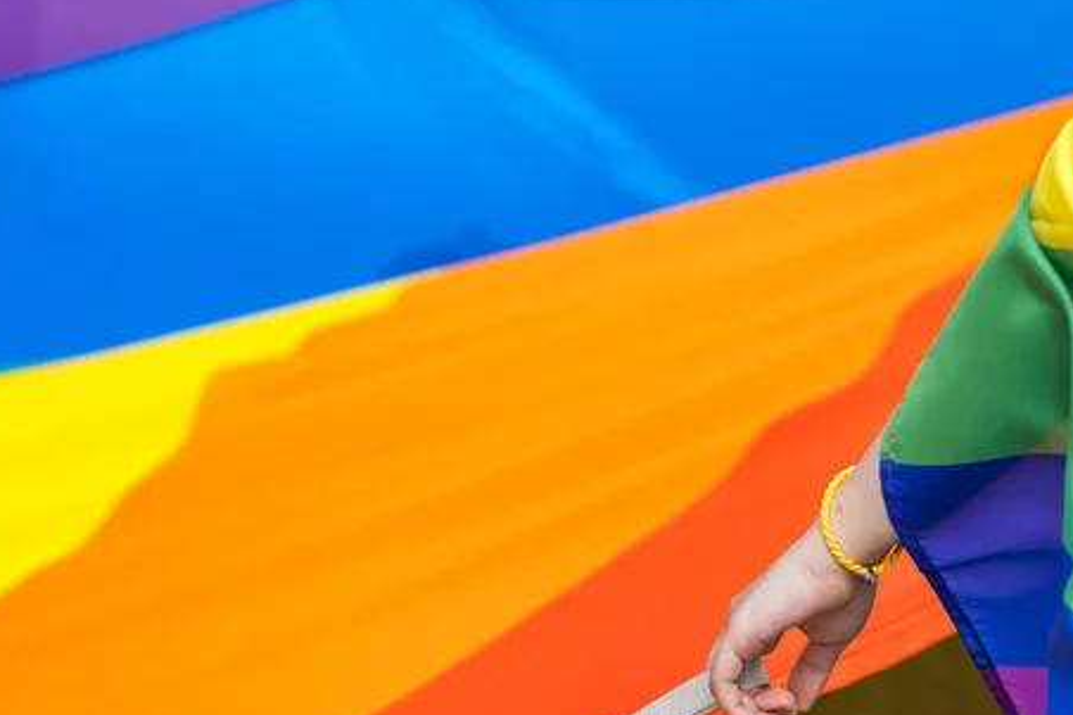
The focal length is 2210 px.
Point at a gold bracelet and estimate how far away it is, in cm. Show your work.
Location: (834, 542)
Opposite edges: (827, 485), (874, 583)
Apparent size = sqrt((874 - 827)^2 + (583 - 485)^2) = 109 px
Physical size: about 6.0 cm
Depth = focal length * physical size / apparent size = 2210 * 6.0 / 109 = 121.7 cm
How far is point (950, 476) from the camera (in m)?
1.16
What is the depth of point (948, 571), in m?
1.21
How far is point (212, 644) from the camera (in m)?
1.67
